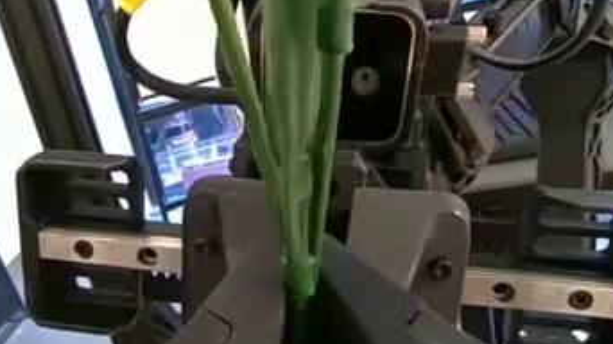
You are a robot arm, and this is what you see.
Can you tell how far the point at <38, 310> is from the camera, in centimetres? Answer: 17.6 cm
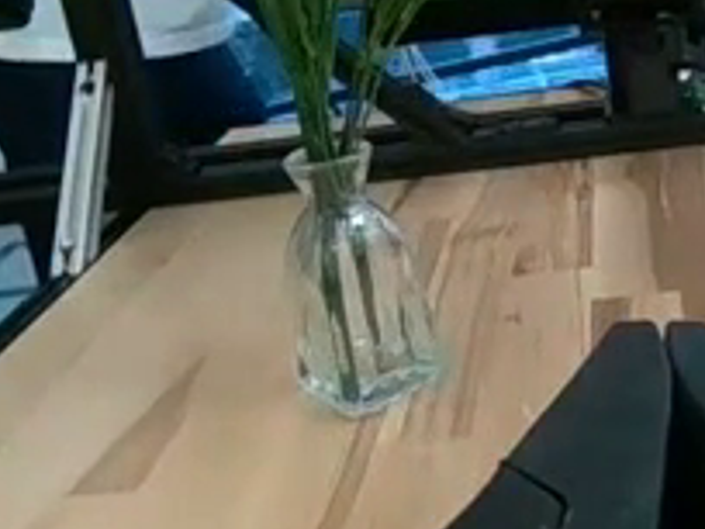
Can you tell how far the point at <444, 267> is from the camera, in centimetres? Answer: 62.1 cm
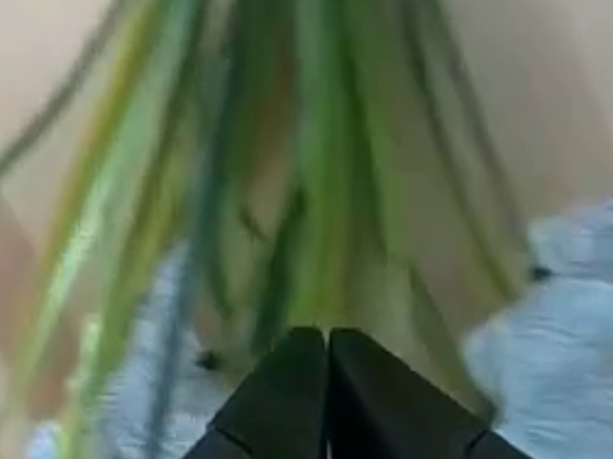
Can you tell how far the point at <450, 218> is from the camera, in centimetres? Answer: 15.7 cm
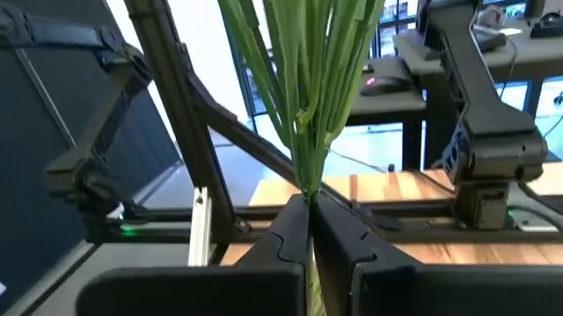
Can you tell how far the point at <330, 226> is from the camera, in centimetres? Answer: 7.7 cm
